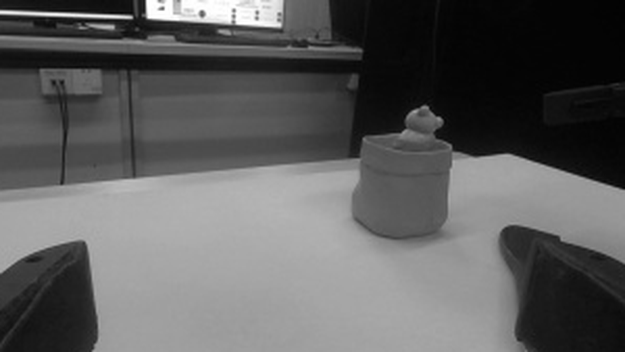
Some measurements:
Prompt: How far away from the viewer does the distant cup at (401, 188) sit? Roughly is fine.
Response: 37 cm

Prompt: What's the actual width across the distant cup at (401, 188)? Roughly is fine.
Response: 7 cm

